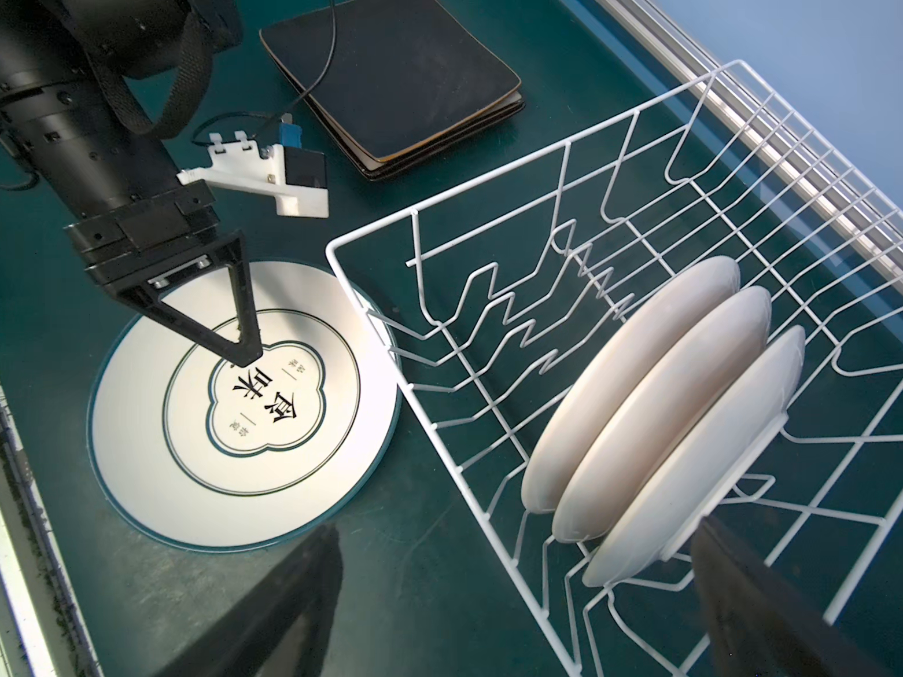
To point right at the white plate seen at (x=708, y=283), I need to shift 10.5 cm to the right and 1.1 cm up.
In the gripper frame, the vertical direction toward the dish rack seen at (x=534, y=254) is down.
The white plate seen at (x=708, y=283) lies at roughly 20.1 cm from the camera.
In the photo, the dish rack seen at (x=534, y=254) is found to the right of the gripper.
